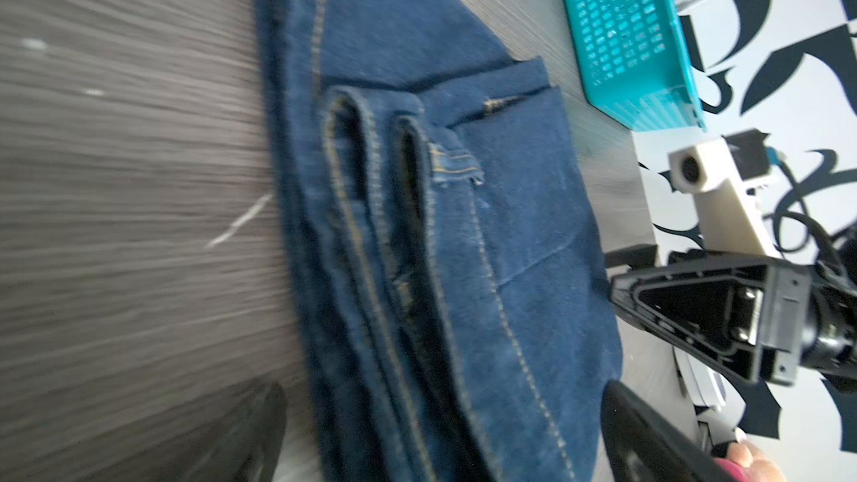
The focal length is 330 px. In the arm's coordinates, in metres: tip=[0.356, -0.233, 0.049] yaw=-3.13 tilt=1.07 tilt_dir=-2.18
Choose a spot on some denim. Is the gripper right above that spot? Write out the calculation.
Denim: pixel (462, 344)
Going straight down, the gripper lands at: (399, 399)
Gap right in the image ~ 0.018 m
Gap up in the image ~ 0.015 m
Image right, in the arm's axes = (cos(yaw), sin(yaw)) = (cos(-3.13), sin(-3.13)) = (-1.000, -0.012)
Image up, in the arm's axes = (-sin(yaw), cos(yaw)) = (0.012, -1.000)
Move = gap right * image right + gap up * image up = 0.018 * (-1.000, -0.012) + 0.015 * (0.012, -1.000) = (-0.018, -0.015) m
Target = tip + move = (0.356, -0.233) + (-0.018, -0.015) = (0.338, -0.248) m
Distance to move = sqrt((-0.018)**2 + (-0.015)**2) = 0.023 m
Lined up (within 0.02 m)? 0.023 >= 0.02, so no
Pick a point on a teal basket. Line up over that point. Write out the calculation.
Teal basket: pixel (629, 40)
Going straight down, the gripper lands at: (399, 399)
Gap right in the image ~ 0.284 m
Gap up in the image ~ 0.310 m
Image right, in the arm's axes = (cos(yaw), sin(yaw)) = (cos(-3.13), sin(-3.13)) = (-1.000, -0.012)
Image up, in the arm's axes = (-sin(yaw), cos(yaw)) = (0.012, -1.000)
Move = gap right * image right + gap up * image up = 0.284 * (-1.000, -0.012) + 0.310 * (0.012, -1.000) = (-0.280, -0.313) m
Target = tip + move = (0.356, -0.233) + (-0.280, -0.313) = (0.076, -0.546) m
Distance to move = sqrt((-0.280)**2 + (-0.313)**2) = 0.420 m
Already lined up (within 0.02 m)? 0.420 >= 0.02, so no
